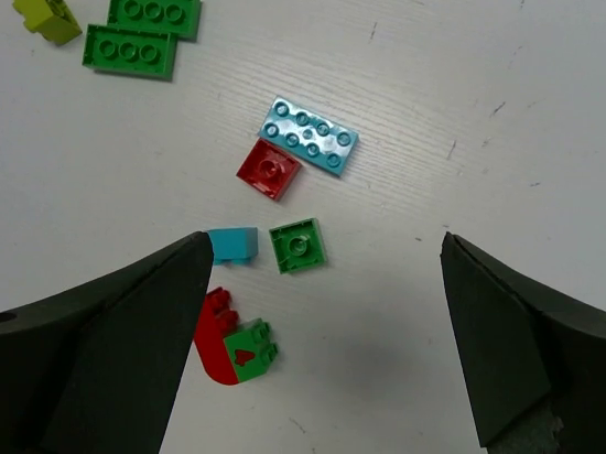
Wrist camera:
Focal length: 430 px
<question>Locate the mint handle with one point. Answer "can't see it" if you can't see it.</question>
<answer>can't see it</answer>
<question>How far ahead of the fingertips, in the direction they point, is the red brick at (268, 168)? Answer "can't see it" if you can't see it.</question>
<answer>12.5 cm.</answer>
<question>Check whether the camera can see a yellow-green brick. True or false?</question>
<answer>True.</answer>
